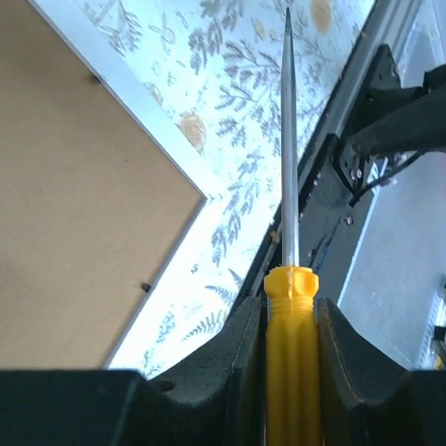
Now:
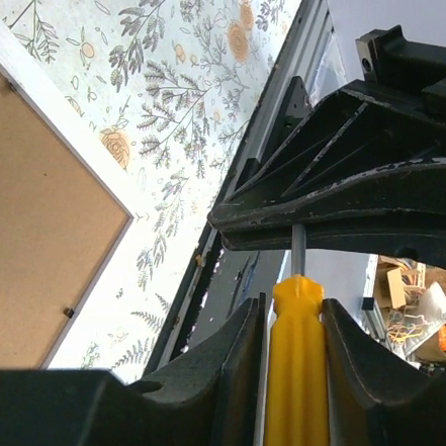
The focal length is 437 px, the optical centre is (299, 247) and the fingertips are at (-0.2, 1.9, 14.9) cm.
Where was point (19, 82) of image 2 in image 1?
[103, 75]
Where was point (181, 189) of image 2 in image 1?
[257, 168]
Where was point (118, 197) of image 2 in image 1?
[193, 180]
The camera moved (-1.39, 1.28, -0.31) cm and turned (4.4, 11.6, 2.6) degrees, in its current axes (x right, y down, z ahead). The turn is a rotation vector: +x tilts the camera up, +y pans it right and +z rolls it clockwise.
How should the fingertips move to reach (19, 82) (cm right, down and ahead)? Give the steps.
Same point in image 1: (103, 75)
Lens distortion: small
Corrected for the turn = (103, 75) rotated by (-4.4, -11.6, -2.6) degrees = (-16, 106)
Shift in x = -16 − 19 = -35 px
Pixels from centre = -16 − 299 = -315 px
Depth = (focal length × move right − pixels from centre × move ahead) / shift = (437 × (-1.39) − (-315) × (-0.31)) / (-35) = (-607.43 − 97.65) / (-35) = -705.08 / (-35) = 20.1 cm
Right of the camera ≈ -13.1 cm
Down from the camera ≈ -7.7 cm
Offset = (right, down, depth) − fingertips = (-13.1, -7.7, 20.1) − (-0.2, 1.9, 14.9) = (-12.9, -9.6, 5.2) cm
Is that point where the fingertips would close? no
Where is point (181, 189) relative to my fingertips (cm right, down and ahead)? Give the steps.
Same point in image 1: (257, 168)
Lens distortion: small
Corrected for the turn = (257, 168) rotated by (-4.4, -11.6, -2.6) degrees = (163, 204)
Shift in x = 163 − 181 = -18 px
Pixels from centre = 163 − 299 = -136 px
Depth = (focal length × move right − pixels from centre × move ahead) / shift = (437 × (-1.39) − (-136) × (-0.31)) / (-18) = (-607.43 − 42.16) / (-18) = -649.59 / (-18) = 36.1 cm
Right of the camera = (x − centre x) × depth / focal length = (181 − 299) × 36.1 / 437 = -9.7 cm
Down from the camera = (y − centre y) × depth / focal length = (189 − 247) × 36.1 / 437 = -4.8 cm
Offset = (right, down, depth) − fingertips = (-9.7, -4.8, 36.1) − (-0.2, 1.9, 14.9) = (-9.5, -6.7, 21.2) cm
Is that point where the fingertips would close? no
